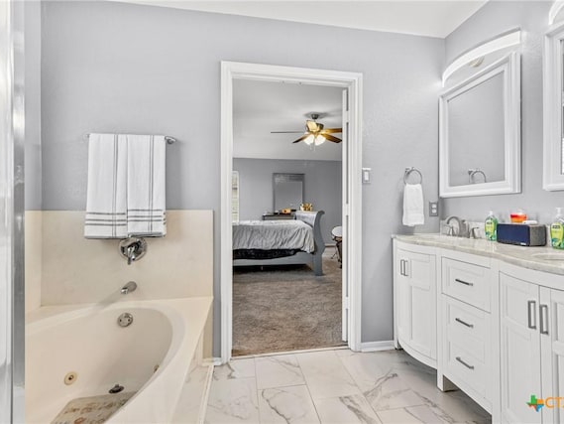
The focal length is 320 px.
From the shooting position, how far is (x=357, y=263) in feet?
7.44

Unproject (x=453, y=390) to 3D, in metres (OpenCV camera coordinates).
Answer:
(0.97, 1.01, 1.75)

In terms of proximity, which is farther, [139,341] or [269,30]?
[269,30]

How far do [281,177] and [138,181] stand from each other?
6187 millimetres

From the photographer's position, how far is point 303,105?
4046mm

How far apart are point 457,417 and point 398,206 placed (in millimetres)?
1334

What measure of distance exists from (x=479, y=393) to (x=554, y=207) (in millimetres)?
1009

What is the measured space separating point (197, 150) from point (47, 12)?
3.12 feet

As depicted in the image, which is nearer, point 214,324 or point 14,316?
point 14,316

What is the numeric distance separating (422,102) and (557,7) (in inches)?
35.8

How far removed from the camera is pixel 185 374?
4.03 feet

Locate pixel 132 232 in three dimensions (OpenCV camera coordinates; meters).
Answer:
(-0.89, 0.12, 1.92)

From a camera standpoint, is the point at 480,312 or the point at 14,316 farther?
the point at 480,312

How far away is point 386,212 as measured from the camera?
233 centimetres

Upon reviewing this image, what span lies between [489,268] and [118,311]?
76.4 inches

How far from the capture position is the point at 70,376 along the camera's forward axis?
1572mm

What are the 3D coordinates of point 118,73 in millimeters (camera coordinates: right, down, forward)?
(-1025, -866, 2025)

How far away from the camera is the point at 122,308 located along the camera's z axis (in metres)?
1.84

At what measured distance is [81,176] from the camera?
6.50 feet

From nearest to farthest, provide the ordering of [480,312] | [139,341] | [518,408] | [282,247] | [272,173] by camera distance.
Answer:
[518,408] → [480,312] → [139,341] → [282,247] → [272,173]

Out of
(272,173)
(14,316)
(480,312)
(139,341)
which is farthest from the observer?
(272,173)

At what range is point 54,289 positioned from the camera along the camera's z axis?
1.91 m

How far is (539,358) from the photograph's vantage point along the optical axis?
1.12 m
